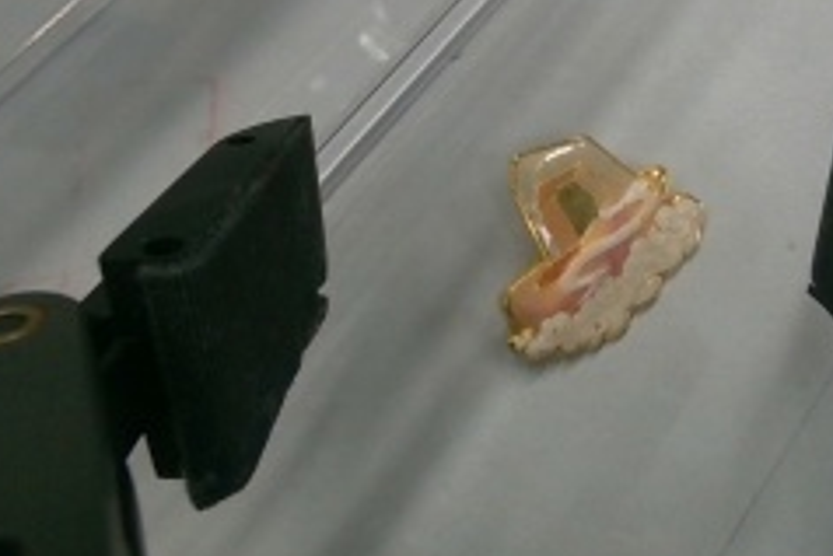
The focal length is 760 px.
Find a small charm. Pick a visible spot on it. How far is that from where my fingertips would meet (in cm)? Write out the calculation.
Where the fingertips would meet: pixel (555, 208), depth ≈ 10.8 cm
Small charm: pixel (610, 222), depth ≈ 12.0 cm
Forward = object depth − fingertip depth = 12.0 − 10.8 = 1.2 cm
Right of the fingertips ≈ 0.9 cm
Down from the fingertips ≈ 0.2 cm
Distance = √(forward² + right² + down²) = √(1.2² + 0.9² + 0.2²) = 1.5 cm
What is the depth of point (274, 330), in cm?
9.1
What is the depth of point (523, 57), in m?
0.14
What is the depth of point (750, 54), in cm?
14.0
